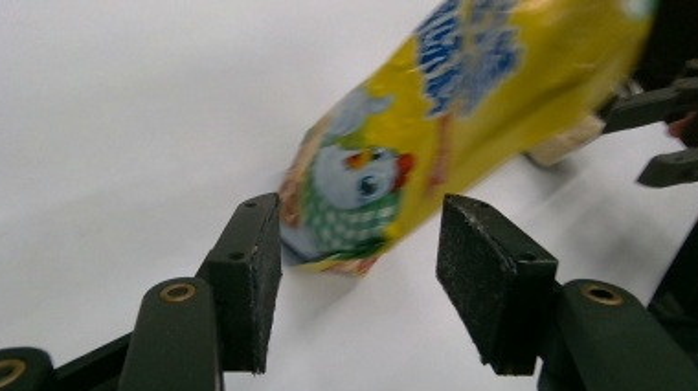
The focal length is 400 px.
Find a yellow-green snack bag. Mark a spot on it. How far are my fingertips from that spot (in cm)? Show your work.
Where the fingertips would meet: at (357, 227), depth: about 11.2 cm
Yellow-green snack bag: at (504, 68), depth: about 14.6 cm
Forward = object depth - fingertip depth = 14.6 - 11.2 = 3.4 cm
Right of the fingertips: about 5.7 cm
Down from the fingertips: about -5.8 cm
Total distance = sqrt(forward^2 + right^2 + down^2) = sqrt(3.4^2 + 5.7^2 + (-5.8)^2) = 8.8 cm
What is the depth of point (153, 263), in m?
0.19
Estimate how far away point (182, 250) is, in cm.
19.7
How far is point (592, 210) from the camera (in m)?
0.38
